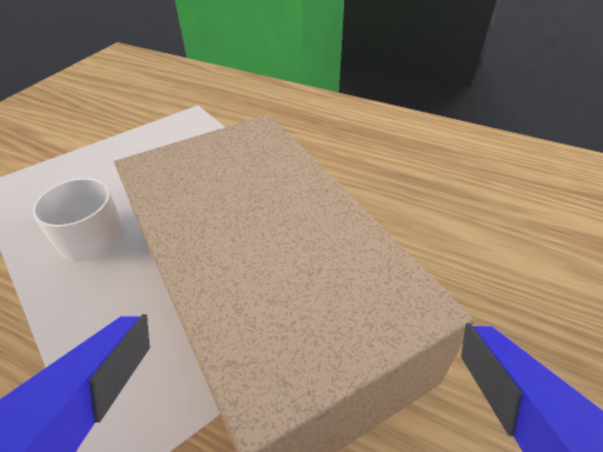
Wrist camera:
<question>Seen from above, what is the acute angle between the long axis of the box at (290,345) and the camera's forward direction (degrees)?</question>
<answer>approx. 29 deg</answer>
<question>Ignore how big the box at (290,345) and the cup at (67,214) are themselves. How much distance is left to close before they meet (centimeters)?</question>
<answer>approx. 1.3 centimeters</answer>
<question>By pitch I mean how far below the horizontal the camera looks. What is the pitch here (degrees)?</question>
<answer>approx. 45 deg</answer>
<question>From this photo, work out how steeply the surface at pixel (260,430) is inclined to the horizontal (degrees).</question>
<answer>approx. 0 deg</answer>
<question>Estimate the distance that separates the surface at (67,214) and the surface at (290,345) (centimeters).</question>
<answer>approx. 24.7 centimeters</answer>
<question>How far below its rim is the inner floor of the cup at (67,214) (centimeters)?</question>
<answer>approx. 3.6 centimeters</answer>
